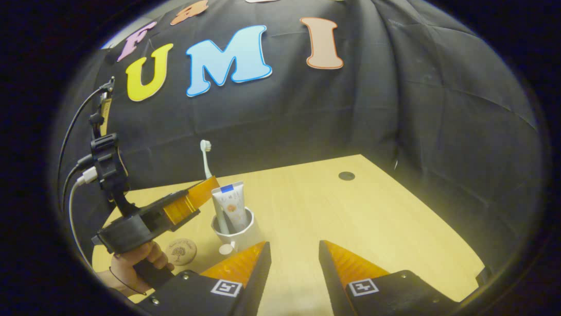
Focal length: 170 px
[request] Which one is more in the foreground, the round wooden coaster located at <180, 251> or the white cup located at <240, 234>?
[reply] The white cup.
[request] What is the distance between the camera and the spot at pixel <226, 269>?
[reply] 84 millimeters.
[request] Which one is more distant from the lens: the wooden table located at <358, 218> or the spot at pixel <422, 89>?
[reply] The spot at pixel <422, 89>.
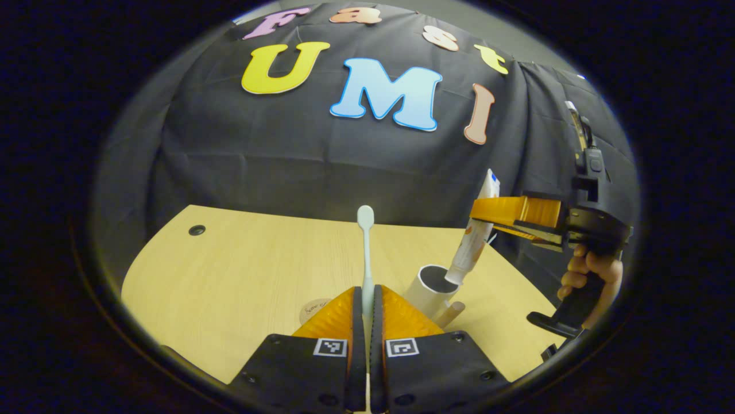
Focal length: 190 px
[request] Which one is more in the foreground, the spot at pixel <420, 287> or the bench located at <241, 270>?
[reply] The spot at pixel <420, 287>.
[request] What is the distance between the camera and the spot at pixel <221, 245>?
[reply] 362 millimeters.
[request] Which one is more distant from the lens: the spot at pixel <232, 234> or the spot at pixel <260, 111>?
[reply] The spot at pixel <260, 111>.
